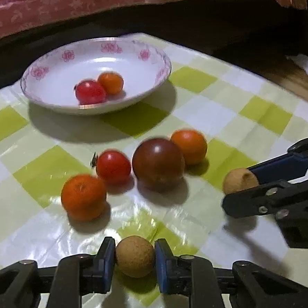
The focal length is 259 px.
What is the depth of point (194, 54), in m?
0.369
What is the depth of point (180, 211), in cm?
19.9
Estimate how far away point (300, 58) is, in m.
1.077
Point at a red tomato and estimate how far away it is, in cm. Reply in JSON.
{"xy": [90, 91], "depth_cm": 26.3}
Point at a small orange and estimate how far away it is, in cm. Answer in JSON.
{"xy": [111, 83], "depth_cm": 27.7}
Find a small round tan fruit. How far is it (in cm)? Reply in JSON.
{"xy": [135, 256], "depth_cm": 14.2}
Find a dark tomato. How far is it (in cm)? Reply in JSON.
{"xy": [158, 164], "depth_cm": 18.9}
